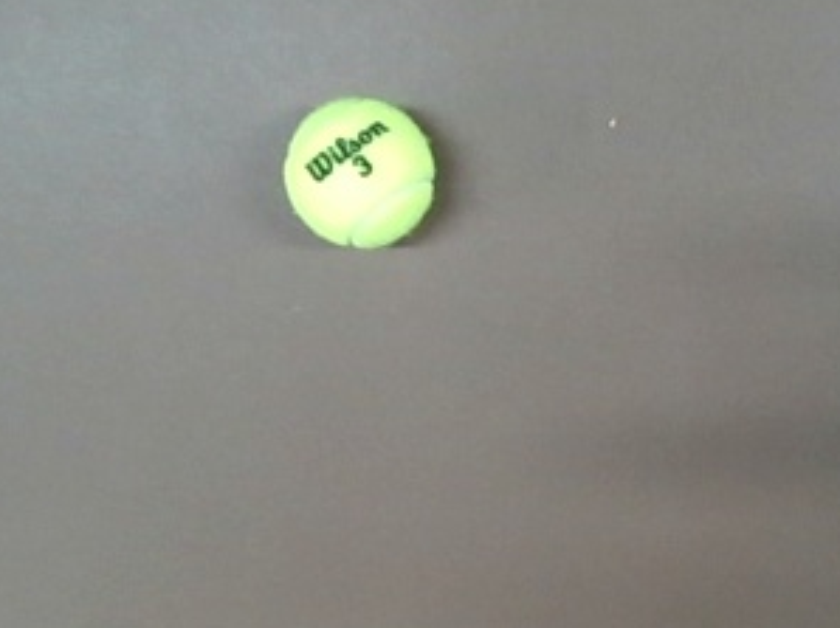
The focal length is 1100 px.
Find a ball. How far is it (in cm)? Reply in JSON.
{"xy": [362, 161], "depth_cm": 48.0}
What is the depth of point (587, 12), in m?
0.524
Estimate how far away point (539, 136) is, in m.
0.538
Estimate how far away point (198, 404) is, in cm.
57.2
